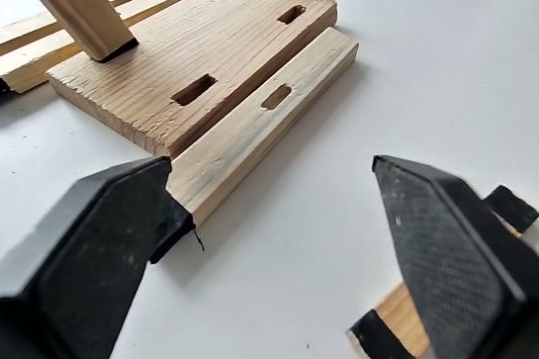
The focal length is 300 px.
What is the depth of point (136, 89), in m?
0.189
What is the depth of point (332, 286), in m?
0.139
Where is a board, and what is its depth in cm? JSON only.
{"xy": [212, 47], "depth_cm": 22.0}
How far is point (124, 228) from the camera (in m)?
0.073
